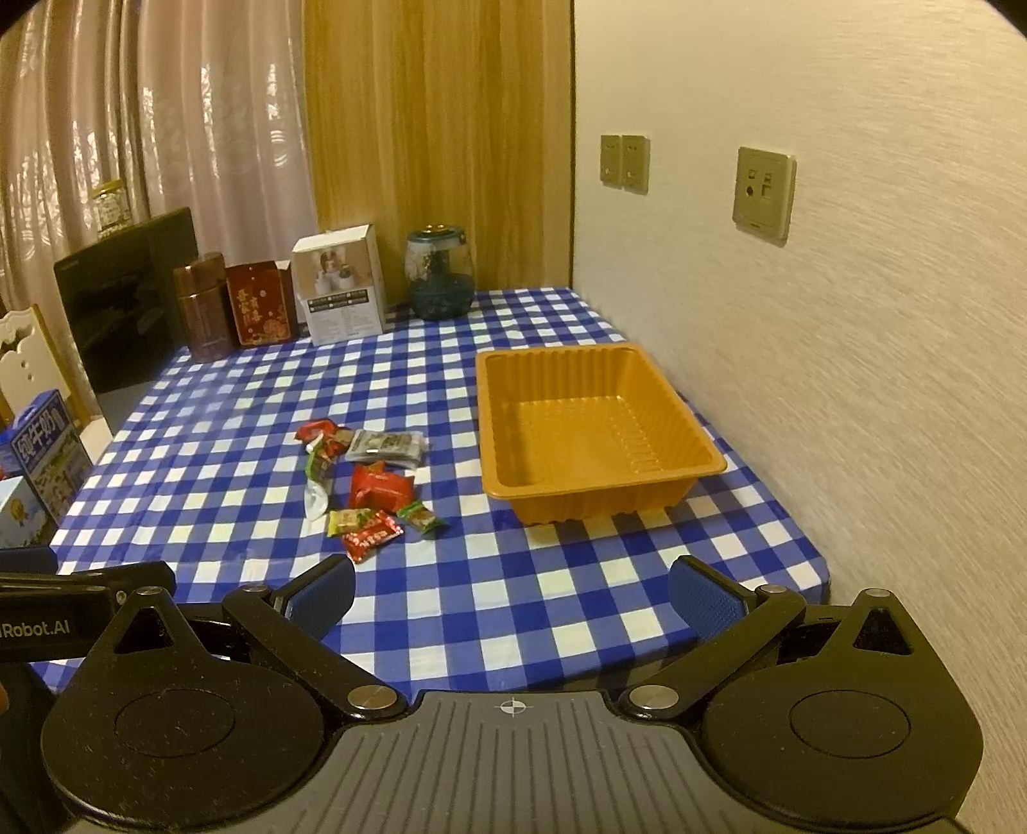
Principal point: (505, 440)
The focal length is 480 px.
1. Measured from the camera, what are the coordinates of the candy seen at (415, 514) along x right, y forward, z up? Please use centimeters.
[-8.6, 44.2, -6.7]
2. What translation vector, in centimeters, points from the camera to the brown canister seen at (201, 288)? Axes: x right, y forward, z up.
[-55.9, 71.8, 28.1]
